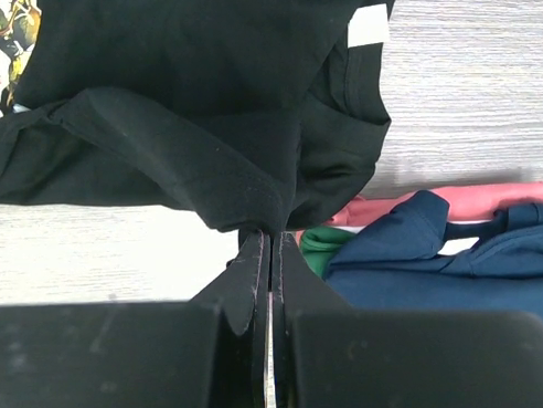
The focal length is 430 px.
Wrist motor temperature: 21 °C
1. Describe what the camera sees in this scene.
A dark gripper at the bottom of the view is pinching part of a black garment and bunching it up. More folded or crumpled fabric lies nearby, in navy blue, pinkish red and green, with a bit of patterned material at the upper left. Everything is on a pale surface with a wood-like grain.
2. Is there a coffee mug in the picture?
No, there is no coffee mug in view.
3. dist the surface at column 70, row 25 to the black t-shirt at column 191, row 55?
Approximately 8.3 cm.
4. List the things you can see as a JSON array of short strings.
["black garment", "navy blue garment", "pinkish red fabric", "green fabric", "patterned material", "gripper fingers", "pale wood-grain surface"]
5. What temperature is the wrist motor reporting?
The wrist motor is reporting 21 °C.
